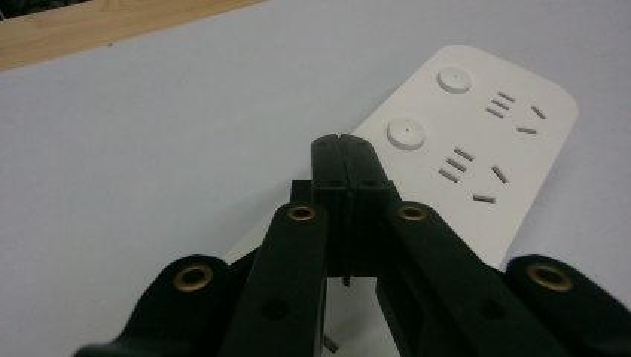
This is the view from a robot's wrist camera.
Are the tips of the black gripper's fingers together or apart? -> Together.
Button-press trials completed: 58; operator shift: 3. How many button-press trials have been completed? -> 58 trials.
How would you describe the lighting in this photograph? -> The lighting is rather dim and soft, leaving the gripper very dark.
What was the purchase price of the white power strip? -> The photo cannot show that.
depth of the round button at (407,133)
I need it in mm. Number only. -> 127
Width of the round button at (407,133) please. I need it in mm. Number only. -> 14
